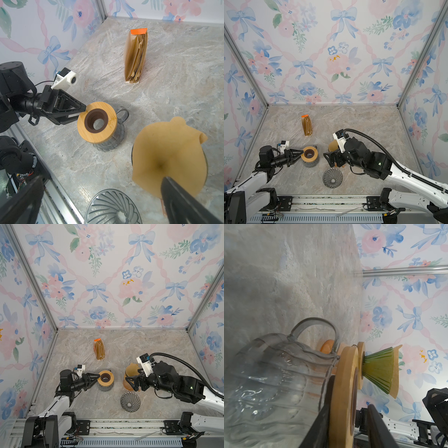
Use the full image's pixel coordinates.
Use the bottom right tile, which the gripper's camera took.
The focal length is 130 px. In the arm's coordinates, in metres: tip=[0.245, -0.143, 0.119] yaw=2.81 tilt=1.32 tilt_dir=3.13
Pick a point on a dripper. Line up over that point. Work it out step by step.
Dripper: pixel (379, 371)
Spot straight below the gripper: (235, 390)
Error right in the image ≈ 0.161 m
Error up in the image ≈ -0.034 m (measured parallel to the ground, though from here the point appears above the landing spot)
Image right, in the arm's axes = (cos(yaw), sin(yaw)) = (cos(2.81), sin(2.81)) = (-0.946, 0.326)
Image up, in the arm's axes = (-sin(yaw), cos(yaw)) = (-0.326, -0.946)
Move = error right × image right + error up × image up = 0.161 × (-0.946, 0.326) + (-0.034) × (-0.326, -0.946) = (-0.141, 0.085) m
Goal = tip + move = (0.245, -0.143) + (-0.141, 0.085) = (0.104, -0.058) m
Distance to move = √((-0.141)² + 0.085²) = 0.165 m
Lined up to begin with (within 0.02 m)? 0.165 ≥ 0.02, so no
